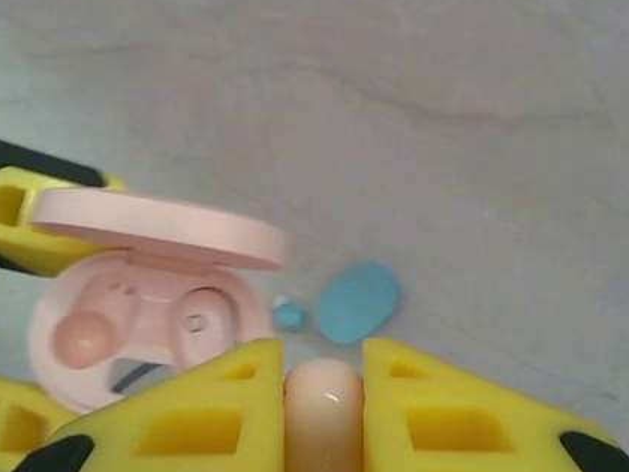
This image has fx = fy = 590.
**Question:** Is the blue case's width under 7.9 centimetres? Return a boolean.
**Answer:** True

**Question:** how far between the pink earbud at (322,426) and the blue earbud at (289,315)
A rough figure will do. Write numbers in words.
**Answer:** Thirty-three centimetres

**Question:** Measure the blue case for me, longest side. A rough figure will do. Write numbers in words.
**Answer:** Six centimetres

